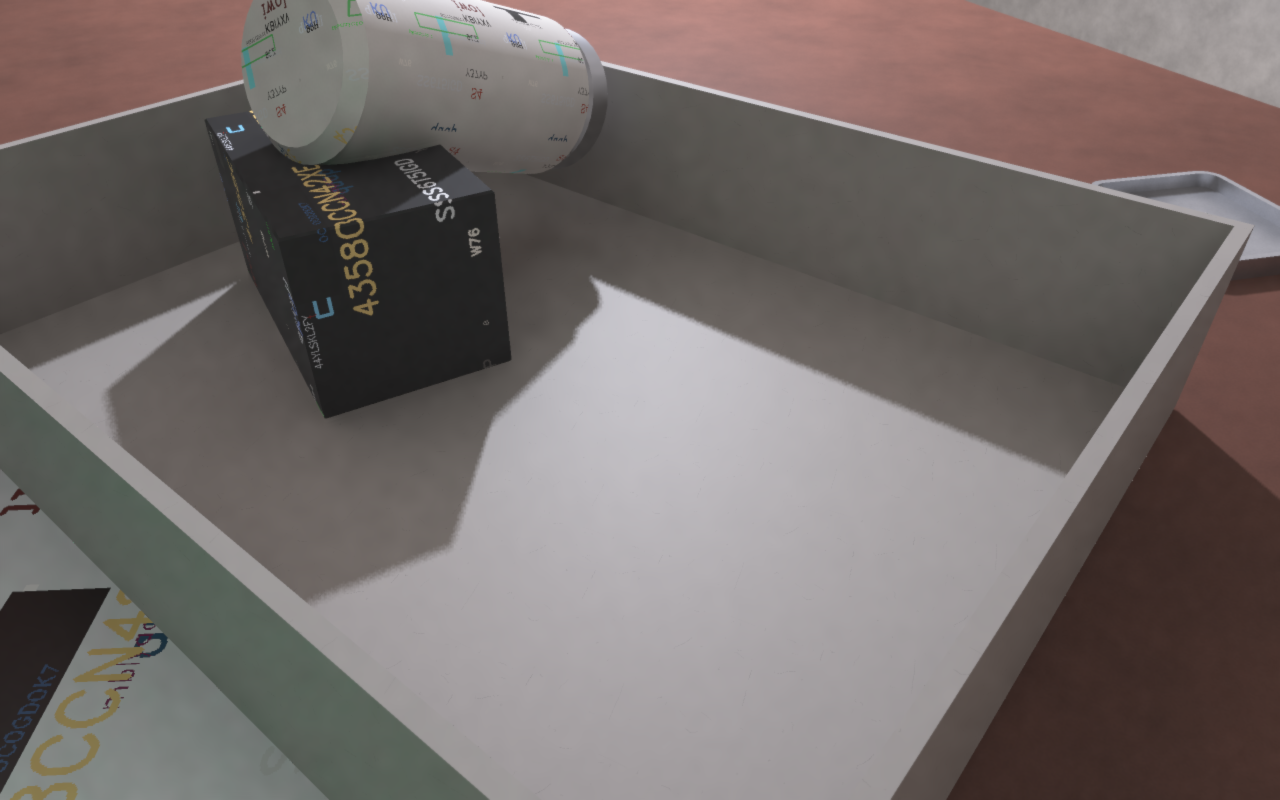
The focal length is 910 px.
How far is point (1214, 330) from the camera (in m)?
0.393
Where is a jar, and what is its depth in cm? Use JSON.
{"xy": [421, 82], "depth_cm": 33.2}
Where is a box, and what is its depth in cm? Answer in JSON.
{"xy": [368, 264], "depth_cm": 31.3}
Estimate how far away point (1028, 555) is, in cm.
18.3
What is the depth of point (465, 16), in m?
0.355
